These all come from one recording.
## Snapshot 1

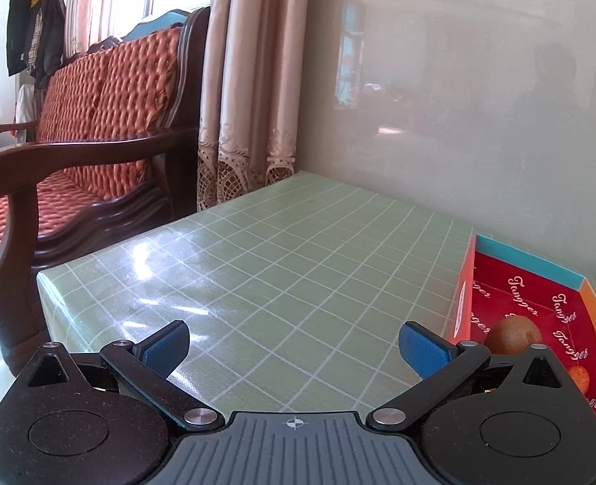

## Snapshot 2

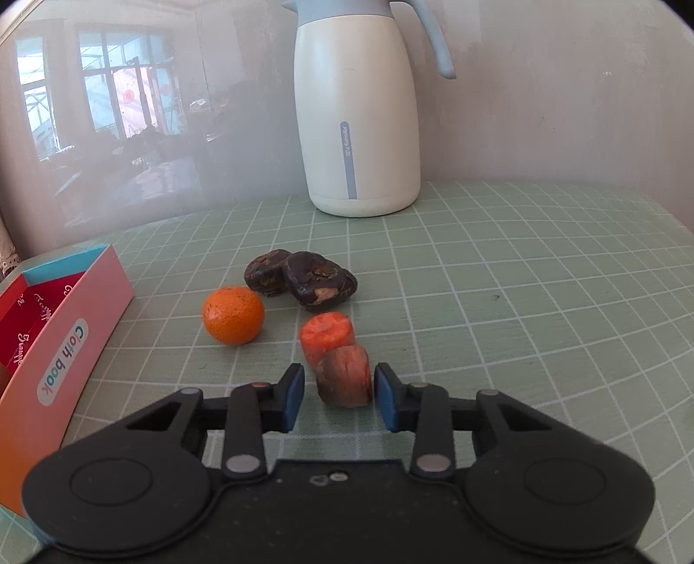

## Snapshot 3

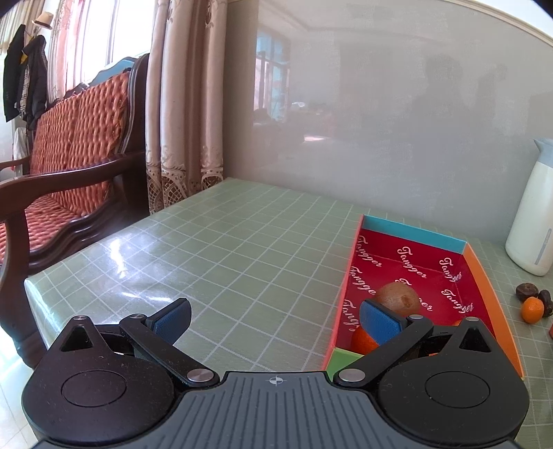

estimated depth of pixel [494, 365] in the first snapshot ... 0.080 meters.
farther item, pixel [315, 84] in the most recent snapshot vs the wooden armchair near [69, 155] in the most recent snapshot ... The wooden armchair near [69, 155] in the most recent snapshot.
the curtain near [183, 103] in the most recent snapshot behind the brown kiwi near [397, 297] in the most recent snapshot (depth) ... 0.345 meters.
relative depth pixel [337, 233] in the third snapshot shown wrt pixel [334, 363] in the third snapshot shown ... 0.255 meters.
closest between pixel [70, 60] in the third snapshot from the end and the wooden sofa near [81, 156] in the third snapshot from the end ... The wooden sofa near [81, 156] in the third snapshot from the end.
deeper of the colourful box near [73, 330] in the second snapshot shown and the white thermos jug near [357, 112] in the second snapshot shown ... The white thermos jug.
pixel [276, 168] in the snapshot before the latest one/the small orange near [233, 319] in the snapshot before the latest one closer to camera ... The small orange near [233, 319] in the snapshot before the latest one.
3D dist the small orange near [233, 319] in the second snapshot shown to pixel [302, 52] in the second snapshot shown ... 0.260 meters.
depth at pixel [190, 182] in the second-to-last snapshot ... 0.425 meters.
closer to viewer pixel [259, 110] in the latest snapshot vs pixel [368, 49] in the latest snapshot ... Pixel [368, 49] in the latest snapshot.
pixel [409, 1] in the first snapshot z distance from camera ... 0.452 meters.
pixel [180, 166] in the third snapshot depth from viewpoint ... 0.594 meters.
